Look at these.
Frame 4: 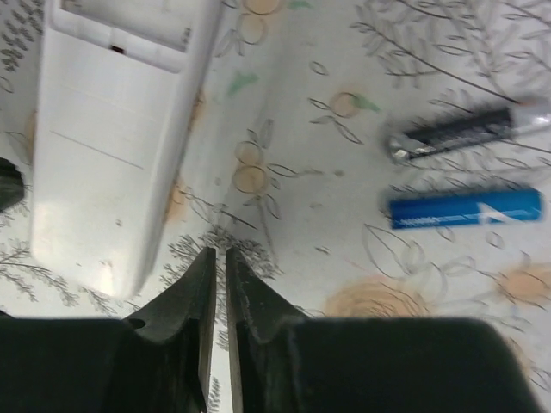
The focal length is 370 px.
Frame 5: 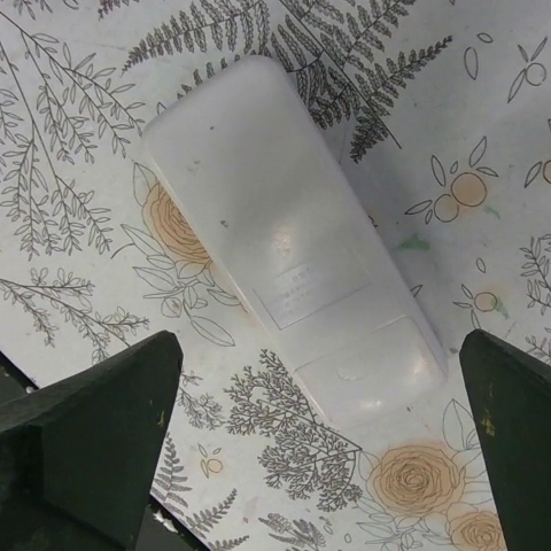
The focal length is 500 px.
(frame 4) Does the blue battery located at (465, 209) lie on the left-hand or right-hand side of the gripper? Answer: Hmm, right.
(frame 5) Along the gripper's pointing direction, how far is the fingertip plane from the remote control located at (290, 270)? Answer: 3.1 cm or so.
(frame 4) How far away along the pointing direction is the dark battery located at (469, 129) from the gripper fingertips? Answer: 0.5 cm or so.
